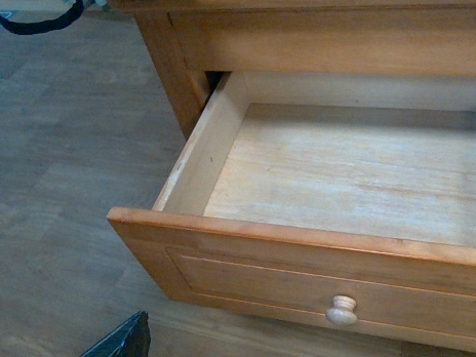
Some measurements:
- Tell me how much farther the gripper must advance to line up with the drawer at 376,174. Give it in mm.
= 325
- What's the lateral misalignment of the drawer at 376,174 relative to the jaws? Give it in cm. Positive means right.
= +9.7
